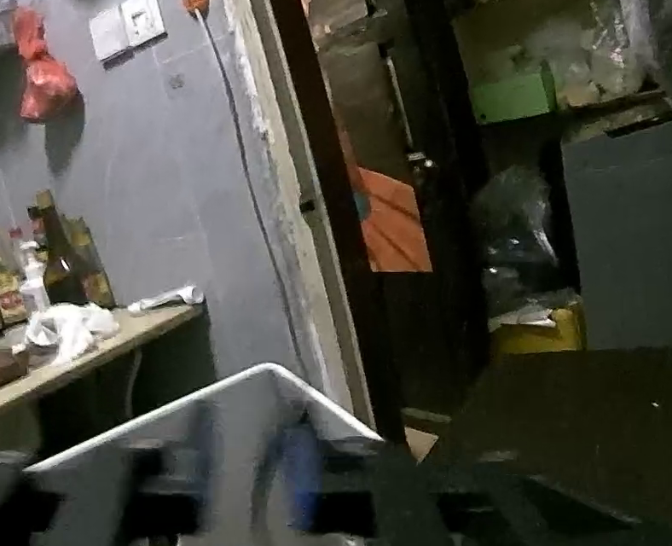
<question>What's the camera depth reading for pixel (233, 305)? Reply in plain English.</question>
<answer>From where the picture was taken, pixel (233, 305) is about 111.9 centimeters away.</answer>
<question>Give the depth of pixel (306, 195) relative to the camera. Reply in plain English.</question>
<answer>Relative to the camera, pixel (306, 195) sits at a depth of 102.7 centimeters.</answer>
<question>Give an estimate of the distance between pixel (233, 305) and pixel (438, 247). Reply in plain English.</question>
<answer>As the crow flies, pixel (233, 305) to pixel (438, 247) is 81.3 centimeters.</answer>
<question>What distance is pixel (438, 247) from the camera at? Reply in plain English.</question>
<answer>In camera coordinates, pixel (438, 247) has a depth of 176.8 centimeters.</answer>
<question>Tell me how far into the scene pixel (501, 367) sits, measured from the camera. Reply in plain English.</question>
<answer>The scene depth at pixel (501, 367) is 59.5 centimeters.</answer>
<question>Guess how far pixel (227, 245) is from the lens. Reply in plain English.</question>
<answer>The photo places pixel (227, 245) at a depth of 108.8 centimeters.</answer>
